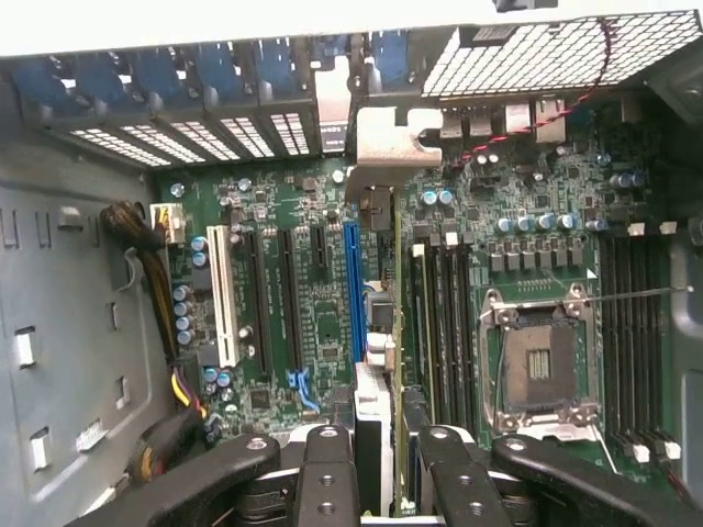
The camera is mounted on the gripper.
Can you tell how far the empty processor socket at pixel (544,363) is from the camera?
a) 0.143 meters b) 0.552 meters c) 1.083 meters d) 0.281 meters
d) 0.281 meters
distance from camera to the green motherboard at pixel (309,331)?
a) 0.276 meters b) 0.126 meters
a) 0.276 meters
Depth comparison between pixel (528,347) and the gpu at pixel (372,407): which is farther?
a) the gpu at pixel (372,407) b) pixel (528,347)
b) pixel (528,347)
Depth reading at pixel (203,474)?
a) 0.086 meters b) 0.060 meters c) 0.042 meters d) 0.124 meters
a) 0.086 meters
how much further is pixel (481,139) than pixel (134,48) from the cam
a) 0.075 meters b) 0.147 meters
b) 0.147 meters
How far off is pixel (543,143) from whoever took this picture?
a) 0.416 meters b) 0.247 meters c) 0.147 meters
b) 0.247 meters
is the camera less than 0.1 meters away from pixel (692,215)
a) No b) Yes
a) No
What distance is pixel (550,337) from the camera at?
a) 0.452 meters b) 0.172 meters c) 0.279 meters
c) 0.279 meters
